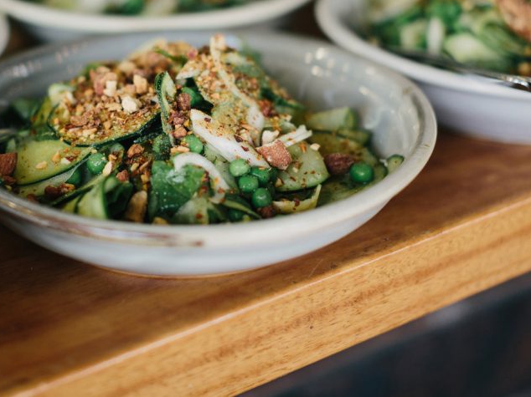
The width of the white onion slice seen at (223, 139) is 1 cm.
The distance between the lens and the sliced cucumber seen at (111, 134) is 50 cm.
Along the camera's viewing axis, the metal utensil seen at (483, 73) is 54 cm out.
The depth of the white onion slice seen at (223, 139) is 49 cm.
